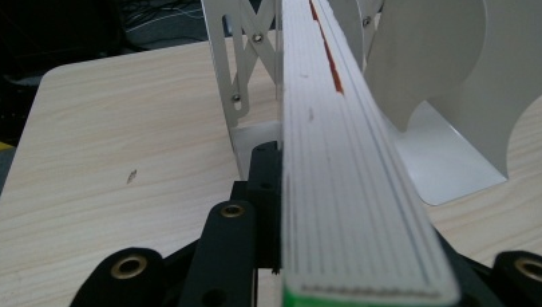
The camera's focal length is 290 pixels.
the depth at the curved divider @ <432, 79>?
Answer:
Approximately 8.5 in.
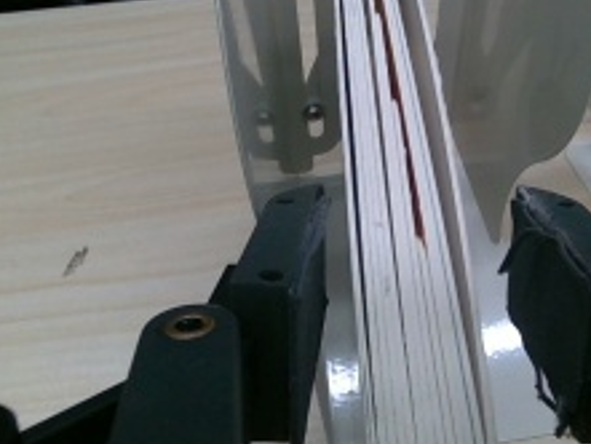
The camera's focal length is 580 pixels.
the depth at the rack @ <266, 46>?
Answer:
Approximately 8.6 in.
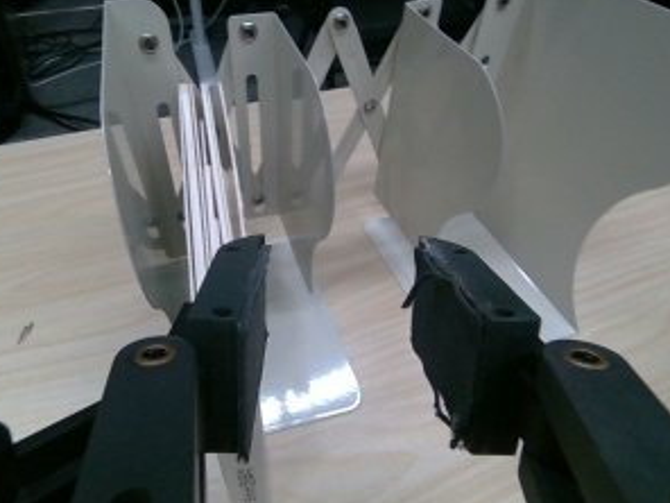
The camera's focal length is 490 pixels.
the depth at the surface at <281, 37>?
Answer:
Approximately 9.3 in.
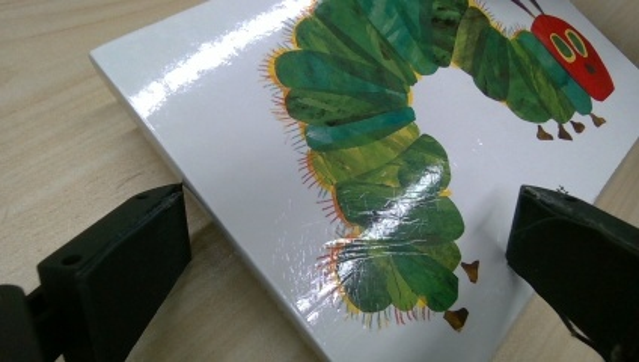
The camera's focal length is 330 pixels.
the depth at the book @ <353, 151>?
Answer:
Approximately 3.6 in.
